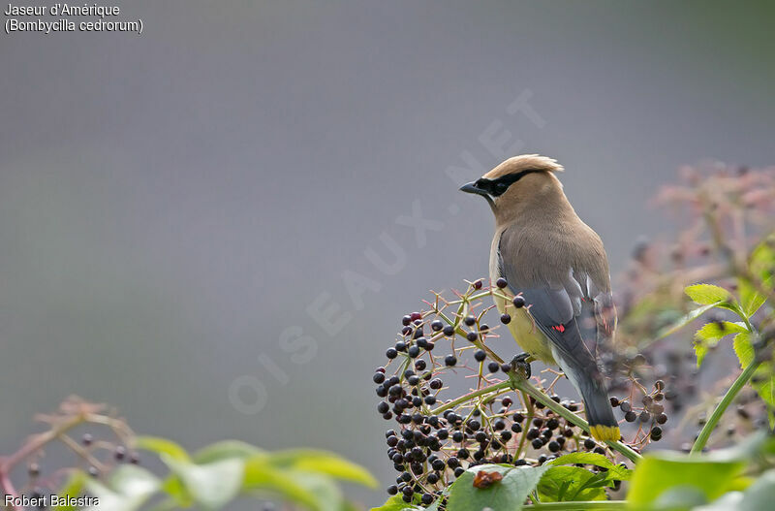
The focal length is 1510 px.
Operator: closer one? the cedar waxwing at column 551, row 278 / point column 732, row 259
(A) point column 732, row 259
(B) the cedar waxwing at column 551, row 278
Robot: (A)
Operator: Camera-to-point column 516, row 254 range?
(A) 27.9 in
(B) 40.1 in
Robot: (A)
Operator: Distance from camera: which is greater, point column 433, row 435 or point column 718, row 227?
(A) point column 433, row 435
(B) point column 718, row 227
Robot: (A)
